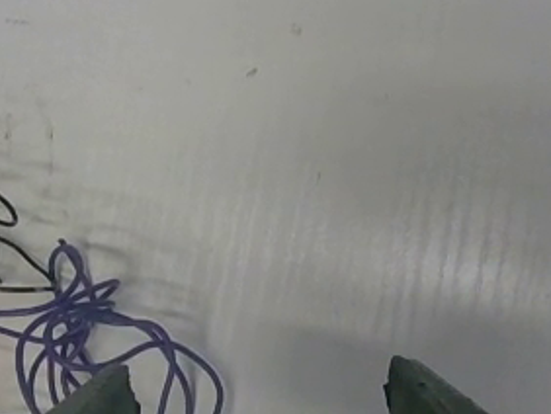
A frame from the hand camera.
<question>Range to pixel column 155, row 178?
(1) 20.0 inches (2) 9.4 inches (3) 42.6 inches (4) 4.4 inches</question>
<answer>2</answer>
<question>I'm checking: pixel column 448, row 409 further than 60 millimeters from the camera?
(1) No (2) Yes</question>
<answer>2</answer>
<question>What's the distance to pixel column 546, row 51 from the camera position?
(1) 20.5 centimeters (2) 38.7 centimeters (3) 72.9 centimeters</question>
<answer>1</answer>
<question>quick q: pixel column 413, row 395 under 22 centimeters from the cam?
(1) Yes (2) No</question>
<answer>1</answer>
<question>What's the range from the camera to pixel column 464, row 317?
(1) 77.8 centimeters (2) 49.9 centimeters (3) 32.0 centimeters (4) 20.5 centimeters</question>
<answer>4</answer>
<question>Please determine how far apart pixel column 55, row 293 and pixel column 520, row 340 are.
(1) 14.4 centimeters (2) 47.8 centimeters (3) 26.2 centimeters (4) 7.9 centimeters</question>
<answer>1</answer>
